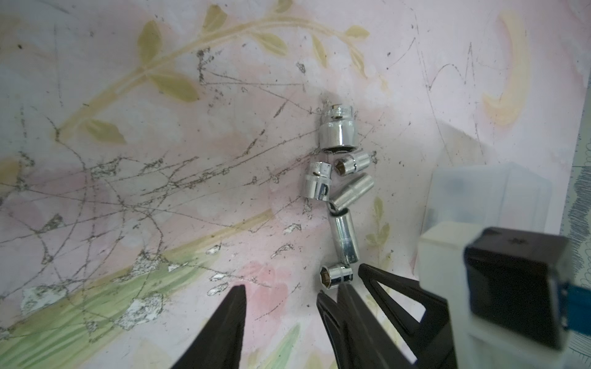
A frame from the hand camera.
So how far is the storage box at pixel (x=479, y=192) from pixel (x=288, y=147)? Give it in centimeters.

19.6cm

Taking depth into account, what's the distance between pixel (x=98, y=247) and pixel (x=70, y=214)? Give it in centimeters.

2.4cm

What depth would a depth sensor at the camera report for the storage box at pixel (x=479, y=192)? Give it in centimeters.

20.6cm

Quick one: depth of pixel (x=396, y=29)? Give it in centimeters.

21.5cm

Depth estimate for pixel (x=288, y=147), please. Give it in centimeters.

17.6cm

